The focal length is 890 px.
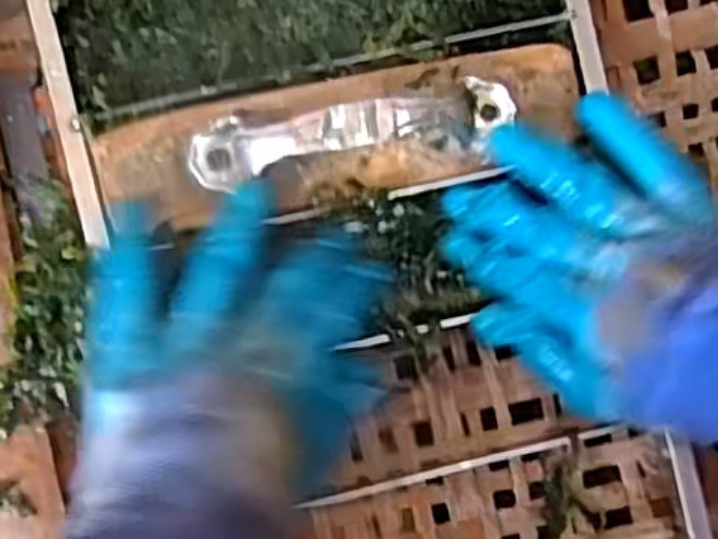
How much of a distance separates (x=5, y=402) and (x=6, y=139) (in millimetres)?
121

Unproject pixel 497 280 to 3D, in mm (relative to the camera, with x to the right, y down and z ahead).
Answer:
(62, 7, 401)

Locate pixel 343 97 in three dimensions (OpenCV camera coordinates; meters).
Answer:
(-0.007, -0.074, 0.406)

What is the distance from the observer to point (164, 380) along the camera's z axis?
0.351 metres

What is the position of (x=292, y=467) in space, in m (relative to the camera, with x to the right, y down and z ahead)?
(-0.027, 0.082, 0.360)

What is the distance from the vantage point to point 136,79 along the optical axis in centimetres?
41.4

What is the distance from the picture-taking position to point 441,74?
0.410 meters

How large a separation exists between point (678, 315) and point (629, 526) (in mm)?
126

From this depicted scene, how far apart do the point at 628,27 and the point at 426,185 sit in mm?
132

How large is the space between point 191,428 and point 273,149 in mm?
124

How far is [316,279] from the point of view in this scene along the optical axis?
39.1 cm

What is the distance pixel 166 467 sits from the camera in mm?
340

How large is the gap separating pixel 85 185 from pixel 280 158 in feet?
0.287

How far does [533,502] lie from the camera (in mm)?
425

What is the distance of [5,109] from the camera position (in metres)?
0.426

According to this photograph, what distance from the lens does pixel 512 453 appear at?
42.7cm

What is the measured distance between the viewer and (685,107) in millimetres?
450
